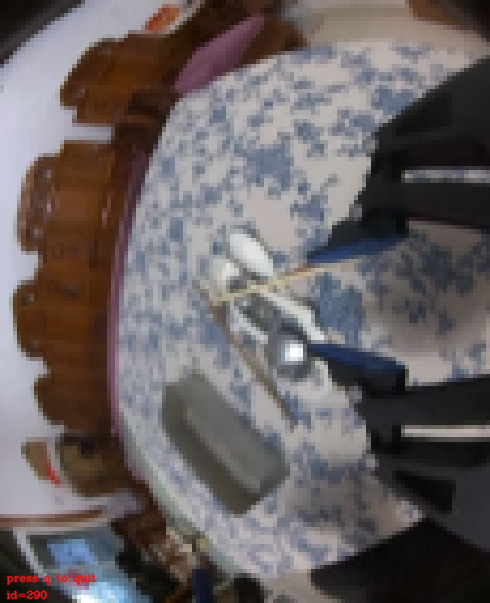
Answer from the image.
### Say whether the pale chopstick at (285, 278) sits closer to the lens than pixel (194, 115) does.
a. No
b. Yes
b

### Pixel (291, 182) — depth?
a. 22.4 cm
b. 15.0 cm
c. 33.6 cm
a

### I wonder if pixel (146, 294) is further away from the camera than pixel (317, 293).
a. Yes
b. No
a

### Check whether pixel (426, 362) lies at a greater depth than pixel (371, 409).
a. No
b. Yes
b

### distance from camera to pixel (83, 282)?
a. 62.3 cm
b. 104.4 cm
b

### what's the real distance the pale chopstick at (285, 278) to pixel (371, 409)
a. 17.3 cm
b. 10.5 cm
a

